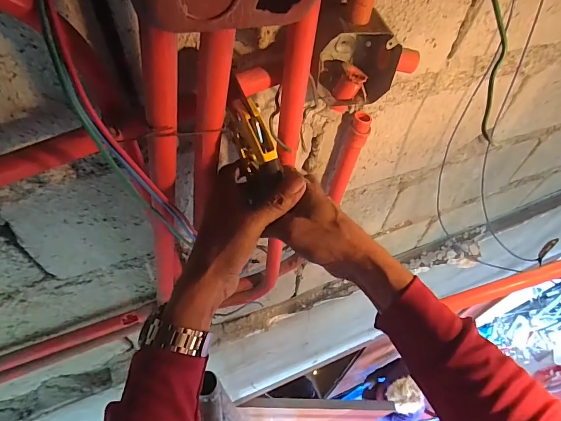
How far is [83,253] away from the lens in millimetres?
551

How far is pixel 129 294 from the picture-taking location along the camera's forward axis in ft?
2.288

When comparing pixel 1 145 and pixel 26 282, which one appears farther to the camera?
pixel 26 282

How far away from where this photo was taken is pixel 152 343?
31.3 centimetres

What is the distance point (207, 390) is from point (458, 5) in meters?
0.665

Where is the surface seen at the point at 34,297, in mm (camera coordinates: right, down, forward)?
(-379, 136, 602)

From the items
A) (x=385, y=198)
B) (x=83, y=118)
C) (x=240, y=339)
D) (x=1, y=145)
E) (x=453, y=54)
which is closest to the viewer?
(x=83, y=118)

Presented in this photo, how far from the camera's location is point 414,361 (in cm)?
33.0

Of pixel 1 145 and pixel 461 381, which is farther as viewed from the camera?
pixel 1 145

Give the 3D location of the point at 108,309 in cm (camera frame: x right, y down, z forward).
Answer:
(-32.0, 18.7, 71.7)

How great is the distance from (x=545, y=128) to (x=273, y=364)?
1.217 metres

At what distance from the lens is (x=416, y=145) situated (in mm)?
664

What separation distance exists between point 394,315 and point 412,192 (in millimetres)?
537

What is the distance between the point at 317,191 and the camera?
37.3 cm

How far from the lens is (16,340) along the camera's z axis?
684 mm

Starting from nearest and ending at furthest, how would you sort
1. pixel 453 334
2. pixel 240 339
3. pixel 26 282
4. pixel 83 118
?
pixel 83 118 → pixel 453 334 → pixel 26 282 → pixel 240 339

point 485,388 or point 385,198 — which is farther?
point 385,198

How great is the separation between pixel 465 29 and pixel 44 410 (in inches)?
45.71

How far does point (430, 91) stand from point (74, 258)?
585mm

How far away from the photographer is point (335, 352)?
1722 millimetres

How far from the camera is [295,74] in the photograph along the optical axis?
0.355m

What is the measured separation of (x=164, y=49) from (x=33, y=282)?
1.523 feet

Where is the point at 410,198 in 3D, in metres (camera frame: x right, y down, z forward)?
(0.302, -0.027, 0.833)
